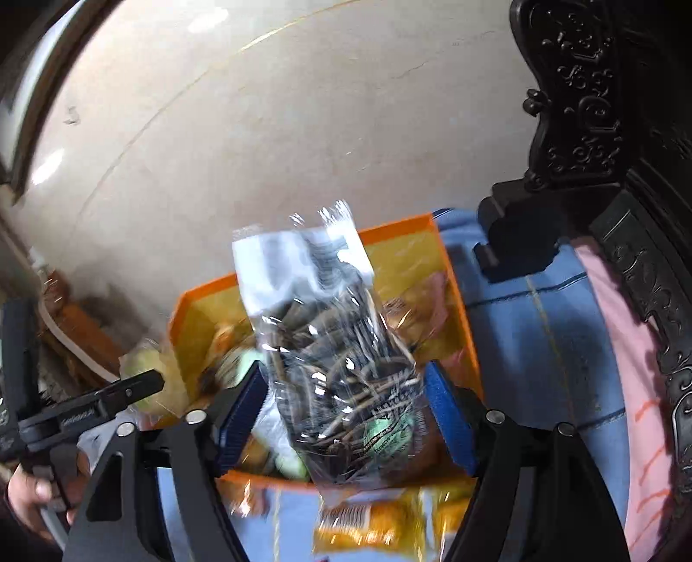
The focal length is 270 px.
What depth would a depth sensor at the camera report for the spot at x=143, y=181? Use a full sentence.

Relative to the camera, the spot at x=143, y=181 sits at a depth of 10.8 inches.

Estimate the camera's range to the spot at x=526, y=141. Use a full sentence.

In this image, the depth of the spot at x=526, y=141 is roughly 8.8 inches.

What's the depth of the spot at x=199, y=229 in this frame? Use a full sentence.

As far as I can tell, the spot at x=199, y=229 is 13.8 inches from the camera.

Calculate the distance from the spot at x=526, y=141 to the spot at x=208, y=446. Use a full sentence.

The spot at x=208, y=446 lies at a distance from the spot at x=526, y=141 of about 14.9 inches.

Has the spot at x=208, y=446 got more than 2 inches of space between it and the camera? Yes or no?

yes

